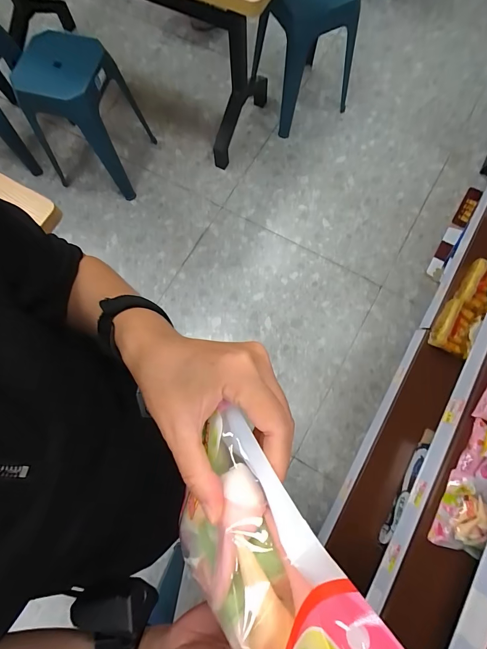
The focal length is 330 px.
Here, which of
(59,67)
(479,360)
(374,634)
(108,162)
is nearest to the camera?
(374,634)

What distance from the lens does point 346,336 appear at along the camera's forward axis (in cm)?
132.0

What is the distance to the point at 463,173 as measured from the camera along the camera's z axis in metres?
1.467

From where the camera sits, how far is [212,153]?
1.582 m

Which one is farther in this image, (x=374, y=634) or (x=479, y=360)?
(x=479, y=360)

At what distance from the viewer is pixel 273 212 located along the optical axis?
150.7cm

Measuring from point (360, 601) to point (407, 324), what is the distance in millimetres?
1358

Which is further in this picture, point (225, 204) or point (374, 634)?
point (225, 204)

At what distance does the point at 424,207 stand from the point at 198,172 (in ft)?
3.413

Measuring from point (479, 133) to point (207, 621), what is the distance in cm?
197.4

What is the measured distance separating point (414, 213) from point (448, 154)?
0.327 metres

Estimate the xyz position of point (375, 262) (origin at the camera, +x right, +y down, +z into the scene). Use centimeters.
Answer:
(57.4, -26.8, 144.0)

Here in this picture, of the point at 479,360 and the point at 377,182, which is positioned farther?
the point at 377,182

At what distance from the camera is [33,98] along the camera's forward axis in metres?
1.156

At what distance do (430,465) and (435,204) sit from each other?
116.8cm

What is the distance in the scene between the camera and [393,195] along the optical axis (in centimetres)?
152.3

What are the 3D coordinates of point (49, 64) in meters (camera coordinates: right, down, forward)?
(-0.660, -0.884, 1.125)

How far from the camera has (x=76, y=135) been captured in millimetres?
1586

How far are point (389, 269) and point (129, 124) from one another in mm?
1382

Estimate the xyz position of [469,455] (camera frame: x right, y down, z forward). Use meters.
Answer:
(0.535, 0.311, 0.778)

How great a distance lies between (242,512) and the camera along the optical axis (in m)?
0.175

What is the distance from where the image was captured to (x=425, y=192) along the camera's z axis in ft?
4.928

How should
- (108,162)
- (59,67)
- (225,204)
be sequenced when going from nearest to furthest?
(59,67), (108,162), (225,204)
